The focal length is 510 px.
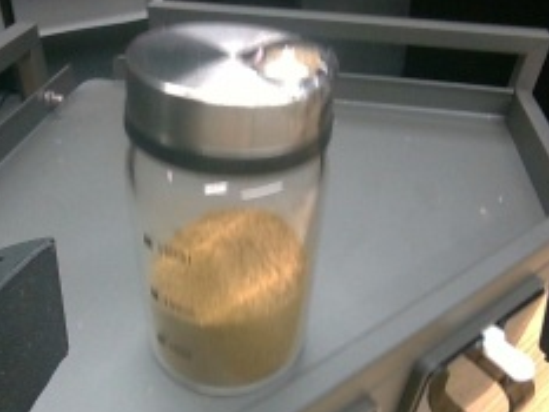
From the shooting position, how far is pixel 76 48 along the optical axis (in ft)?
6.435

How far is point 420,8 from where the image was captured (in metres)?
1.171

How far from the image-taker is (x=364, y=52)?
4.014 ft

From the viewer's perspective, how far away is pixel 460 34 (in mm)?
359

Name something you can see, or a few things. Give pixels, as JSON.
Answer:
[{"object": "brushed metal lid", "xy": [229, 85]}, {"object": "glass jar", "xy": [229, 220]}]

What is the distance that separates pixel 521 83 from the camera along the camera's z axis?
13.90 inches

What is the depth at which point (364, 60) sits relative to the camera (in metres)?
1.235

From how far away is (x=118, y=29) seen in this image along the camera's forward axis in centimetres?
206.7
